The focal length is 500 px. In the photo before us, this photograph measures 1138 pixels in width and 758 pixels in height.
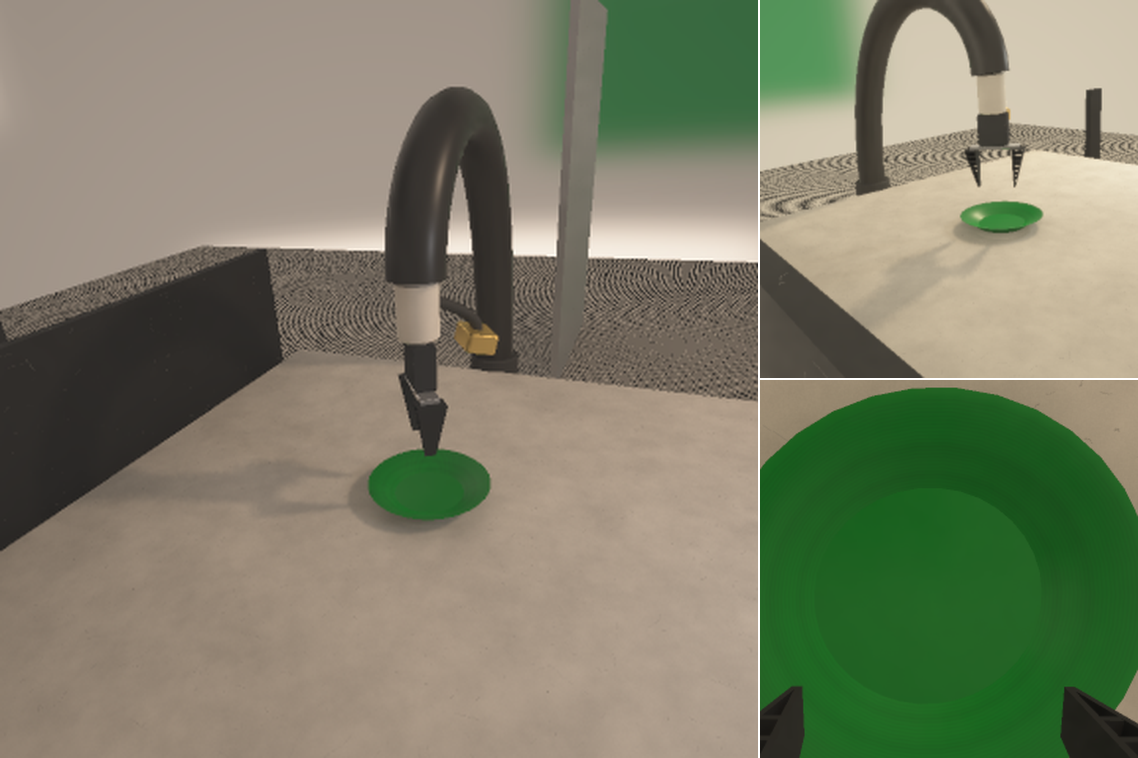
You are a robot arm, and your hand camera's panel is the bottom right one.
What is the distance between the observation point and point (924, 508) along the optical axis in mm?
184

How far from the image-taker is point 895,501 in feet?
0.596

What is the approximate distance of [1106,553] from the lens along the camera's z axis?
186 mm

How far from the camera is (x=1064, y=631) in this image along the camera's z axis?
20.0 cm

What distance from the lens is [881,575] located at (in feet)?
0.619

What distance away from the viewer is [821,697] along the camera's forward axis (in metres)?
0.193

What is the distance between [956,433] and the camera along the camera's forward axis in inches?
6.60

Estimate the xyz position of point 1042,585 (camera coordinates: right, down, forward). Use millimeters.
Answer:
(35, 6, 198)

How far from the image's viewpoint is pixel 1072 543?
188 mm

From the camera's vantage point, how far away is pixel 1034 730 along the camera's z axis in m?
0.203

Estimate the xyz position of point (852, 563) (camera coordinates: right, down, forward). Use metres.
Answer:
(-0.037, -0.002, 0.186)
